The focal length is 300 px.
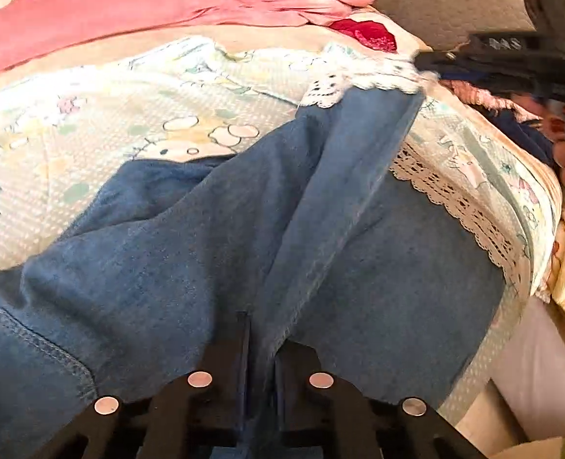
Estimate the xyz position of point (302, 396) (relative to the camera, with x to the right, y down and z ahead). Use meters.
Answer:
(0.006, 0.045, 0.072)

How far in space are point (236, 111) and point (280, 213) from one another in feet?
0.605

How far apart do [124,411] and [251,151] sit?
161mm

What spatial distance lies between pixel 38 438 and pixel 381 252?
0.216 metres

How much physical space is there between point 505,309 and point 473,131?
373 mm

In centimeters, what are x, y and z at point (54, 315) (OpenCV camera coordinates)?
(-10.5, 3.8, 10.5)

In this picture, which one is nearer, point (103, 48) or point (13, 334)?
point (13, 334)

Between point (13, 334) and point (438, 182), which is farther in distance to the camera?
point (438, 182)

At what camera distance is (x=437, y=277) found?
18.6 cm

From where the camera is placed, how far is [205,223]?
0.148m

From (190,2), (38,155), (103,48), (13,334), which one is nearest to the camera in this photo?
(13,334)

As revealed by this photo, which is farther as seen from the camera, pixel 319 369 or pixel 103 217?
pixel 103 217

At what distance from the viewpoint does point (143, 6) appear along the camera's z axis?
508mm

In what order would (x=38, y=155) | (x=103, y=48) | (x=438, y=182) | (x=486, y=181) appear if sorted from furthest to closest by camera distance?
1. (x=103, y=48)
2. (x=486, y=181)
3. (x=438, y=182)
4. (x=38, y=155)

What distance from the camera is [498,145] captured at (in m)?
0.440

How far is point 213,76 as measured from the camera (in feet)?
1.173

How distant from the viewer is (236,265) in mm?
143

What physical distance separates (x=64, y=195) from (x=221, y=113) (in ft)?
0.575

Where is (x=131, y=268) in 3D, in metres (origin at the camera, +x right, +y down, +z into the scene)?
(-0.070, 0.018, 0.126)

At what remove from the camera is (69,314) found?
109mm

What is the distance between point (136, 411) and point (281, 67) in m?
0.475

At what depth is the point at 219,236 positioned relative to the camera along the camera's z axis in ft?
0.481

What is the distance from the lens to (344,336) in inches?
5.66
